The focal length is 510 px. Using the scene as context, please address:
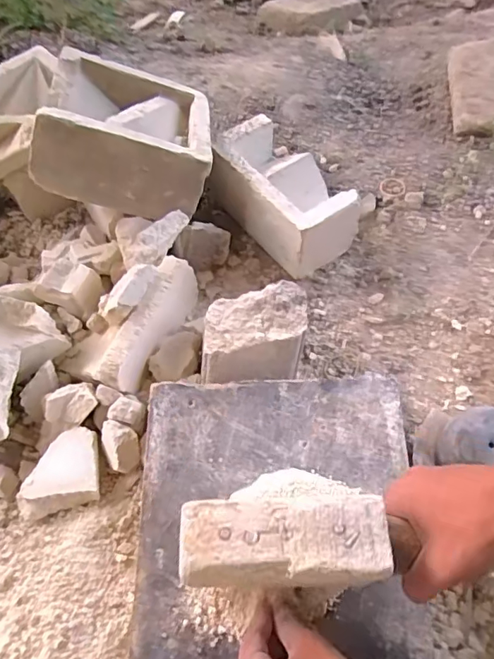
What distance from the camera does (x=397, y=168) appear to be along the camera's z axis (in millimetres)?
752

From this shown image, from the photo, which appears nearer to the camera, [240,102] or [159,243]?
[159,243]

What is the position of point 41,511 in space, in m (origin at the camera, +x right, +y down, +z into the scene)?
(-0.197, 0.174, 0.490)

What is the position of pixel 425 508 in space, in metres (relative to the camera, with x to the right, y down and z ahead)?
(0.124, 0.124, 0.356)

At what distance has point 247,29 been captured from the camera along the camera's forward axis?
1.292 metres

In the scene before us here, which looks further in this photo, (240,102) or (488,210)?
(240,102)

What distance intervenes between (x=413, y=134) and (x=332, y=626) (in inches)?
26.69

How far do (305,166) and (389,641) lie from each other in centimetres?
52.8

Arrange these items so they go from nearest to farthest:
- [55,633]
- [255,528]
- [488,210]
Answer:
[255,528] → [55,633] → [488,210]

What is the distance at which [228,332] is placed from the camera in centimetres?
54.4

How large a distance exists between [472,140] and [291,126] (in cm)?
26.8

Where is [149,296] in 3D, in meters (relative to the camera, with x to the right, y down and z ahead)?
(-0.108, -0.036, 0.566)

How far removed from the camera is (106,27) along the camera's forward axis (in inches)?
39.10

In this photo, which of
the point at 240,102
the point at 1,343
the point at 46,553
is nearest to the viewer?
the point at 46,553

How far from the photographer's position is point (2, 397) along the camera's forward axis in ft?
1.707

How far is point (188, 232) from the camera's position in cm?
63.1

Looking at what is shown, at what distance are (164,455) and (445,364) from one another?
0.344m

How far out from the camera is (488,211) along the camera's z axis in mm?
712

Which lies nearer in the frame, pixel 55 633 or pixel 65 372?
pixel 55 633

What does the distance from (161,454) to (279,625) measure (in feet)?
0.581

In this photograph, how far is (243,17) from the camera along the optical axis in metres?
1.348

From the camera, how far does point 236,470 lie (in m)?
0.473

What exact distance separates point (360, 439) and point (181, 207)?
1.188 feet
